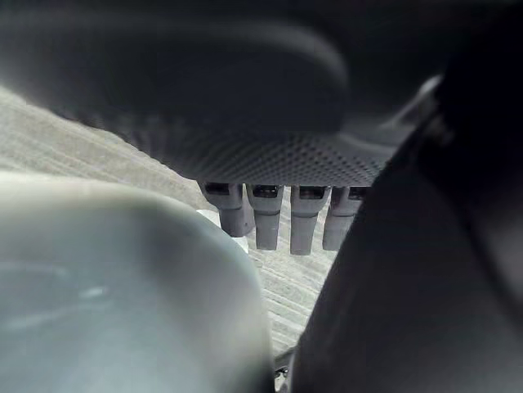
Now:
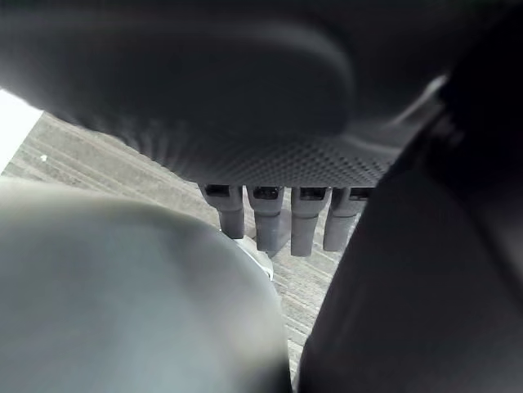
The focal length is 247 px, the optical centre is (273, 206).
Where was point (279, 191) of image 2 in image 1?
on the gripper
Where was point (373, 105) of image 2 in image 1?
on the gripper
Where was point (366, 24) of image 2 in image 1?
on the gripper
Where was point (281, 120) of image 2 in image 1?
on the gripper
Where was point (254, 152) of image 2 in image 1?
on the gripper
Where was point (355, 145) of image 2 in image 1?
on the gripper
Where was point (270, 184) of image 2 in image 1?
on the gripper
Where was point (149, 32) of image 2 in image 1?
on the gripper
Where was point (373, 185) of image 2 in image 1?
on the gripper
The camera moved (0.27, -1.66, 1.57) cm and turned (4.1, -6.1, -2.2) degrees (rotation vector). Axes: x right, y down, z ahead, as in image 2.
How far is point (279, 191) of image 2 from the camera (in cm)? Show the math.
Same point in image 1: it moves with the camera, so can't triangulate
Depth by eye ≈ 10.9 cm
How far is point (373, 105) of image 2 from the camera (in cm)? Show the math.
Same point in image 1: it moves with the camera, so can't triangulate
Depth by eye ≈ 5.5 cm
